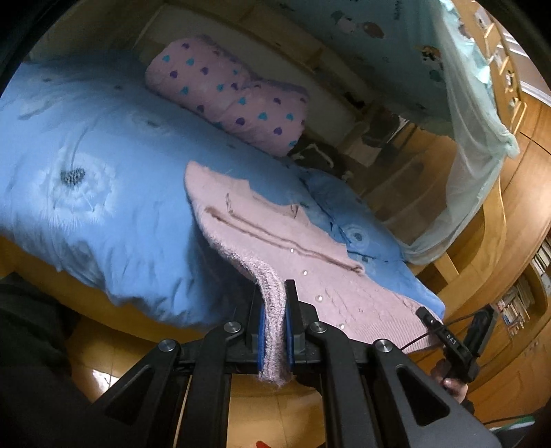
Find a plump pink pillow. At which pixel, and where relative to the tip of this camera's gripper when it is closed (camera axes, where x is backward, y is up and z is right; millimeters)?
(234, 97), offset (-669, 631, -179)

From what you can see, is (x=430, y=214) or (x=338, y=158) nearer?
(x=430, y=214)

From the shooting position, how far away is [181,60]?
0.645 meters

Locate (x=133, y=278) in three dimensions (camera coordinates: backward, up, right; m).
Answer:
(-0.184, -0.051, -0.150)

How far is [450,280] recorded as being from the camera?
636 millimetres

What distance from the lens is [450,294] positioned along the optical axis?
2.007 feet

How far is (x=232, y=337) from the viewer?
7.3cm

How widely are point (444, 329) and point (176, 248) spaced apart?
0.434m

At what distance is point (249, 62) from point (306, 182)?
970mm

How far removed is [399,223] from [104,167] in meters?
1.146

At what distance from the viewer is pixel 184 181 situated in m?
0.390

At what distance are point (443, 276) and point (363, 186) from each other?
0.776 m

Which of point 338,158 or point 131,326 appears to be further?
point 338,158

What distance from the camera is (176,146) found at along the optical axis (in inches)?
19.05

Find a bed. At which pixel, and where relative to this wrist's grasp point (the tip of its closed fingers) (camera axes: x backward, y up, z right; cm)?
(103, 214), offset (-7.4, 5.6, -21.9)

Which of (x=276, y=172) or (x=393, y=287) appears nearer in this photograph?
(x=393, y=287)

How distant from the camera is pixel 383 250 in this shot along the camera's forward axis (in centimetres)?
80.7

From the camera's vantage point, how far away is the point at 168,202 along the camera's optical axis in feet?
1.037

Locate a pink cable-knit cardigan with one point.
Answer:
(276, 238)

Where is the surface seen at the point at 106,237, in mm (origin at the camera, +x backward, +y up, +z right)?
(-187, -8, -195)
